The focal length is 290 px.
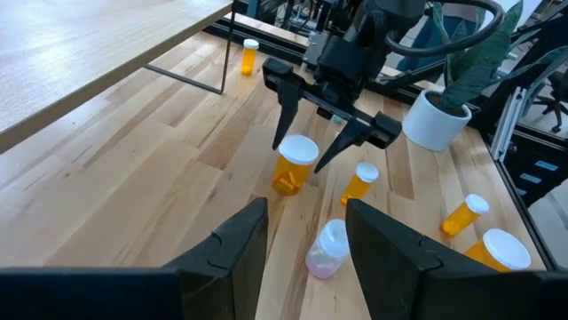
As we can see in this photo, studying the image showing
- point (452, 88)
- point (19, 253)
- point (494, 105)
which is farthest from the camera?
point (494, 105)

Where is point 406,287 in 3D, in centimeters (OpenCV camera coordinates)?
(2.7, 2.8, 6.5)

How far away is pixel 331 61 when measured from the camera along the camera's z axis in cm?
31.2

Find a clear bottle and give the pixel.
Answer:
(327, 251)

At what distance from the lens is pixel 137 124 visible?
0.38m

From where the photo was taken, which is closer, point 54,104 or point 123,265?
point 54,104

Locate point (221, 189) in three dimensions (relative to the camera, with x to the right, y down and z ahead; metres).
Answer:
(-0.077, 0.032, 0.342)

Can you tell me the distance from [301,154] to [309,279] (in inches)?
5.19

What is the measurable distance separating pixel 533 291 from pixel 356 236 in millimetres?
58

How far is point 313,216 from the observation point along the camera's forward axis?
348 millimetres

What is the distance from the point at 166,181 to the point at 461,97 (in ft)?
1.56

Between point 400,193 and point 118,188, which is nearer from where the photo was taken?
point 118,188

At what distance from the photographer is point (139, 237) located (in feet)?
0.90

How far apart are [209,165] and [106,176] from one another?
0.11 m

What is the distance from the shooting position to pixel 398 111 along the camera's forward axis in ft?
1.99

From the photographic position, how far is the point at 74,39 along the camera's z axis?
0.747 feet

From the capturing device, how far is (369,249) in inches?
3.28

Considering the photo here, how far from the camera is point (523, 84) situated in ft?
1.82
